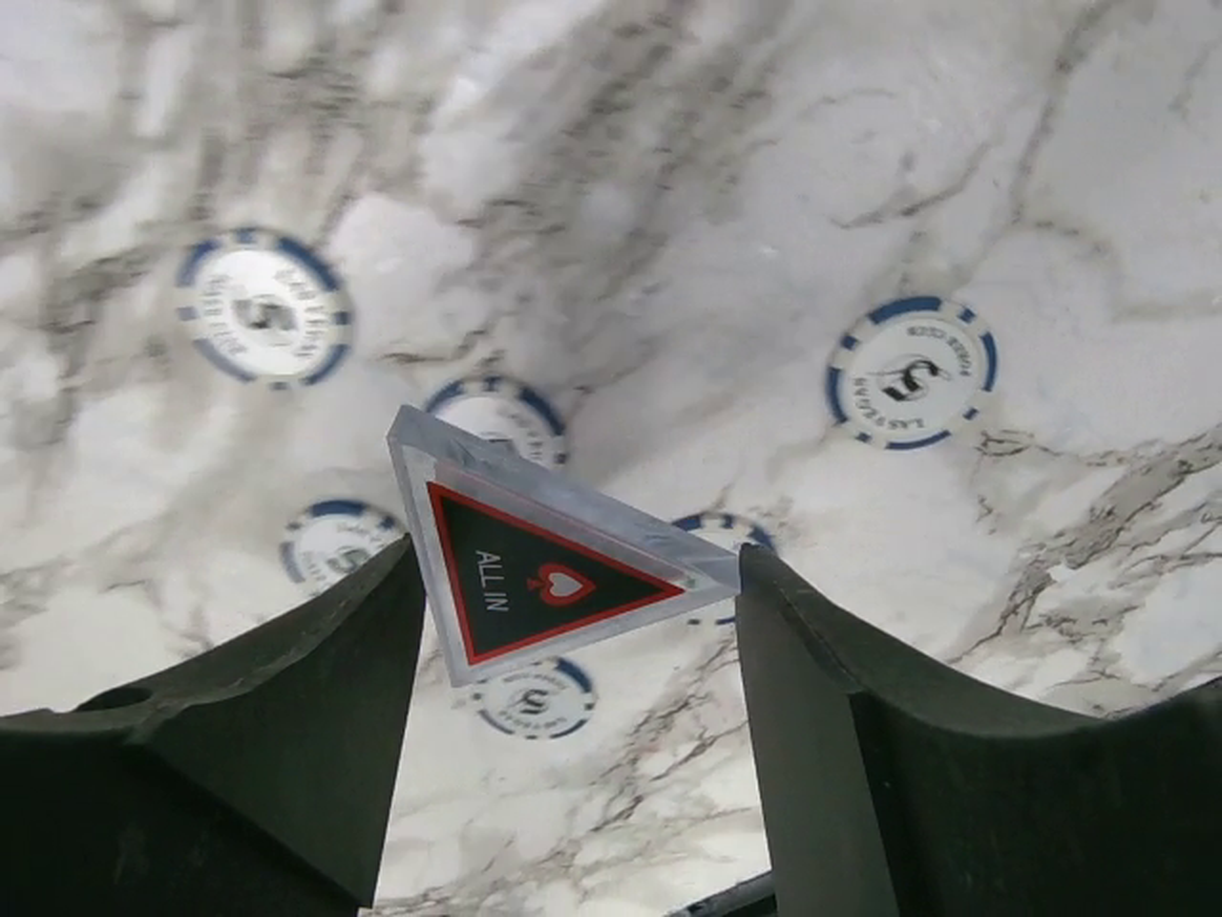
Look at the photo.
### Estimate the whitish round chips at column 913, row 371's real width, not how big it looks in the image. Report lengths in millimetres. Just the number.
41

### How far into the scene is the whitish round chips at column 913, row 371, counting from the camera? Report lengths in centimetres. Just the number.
18.2

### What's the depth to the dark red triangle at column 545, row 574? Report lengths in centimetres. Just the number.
14.5

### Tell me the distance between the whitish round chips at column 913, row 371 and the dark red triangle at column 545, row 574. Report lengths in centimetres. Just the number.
10.4

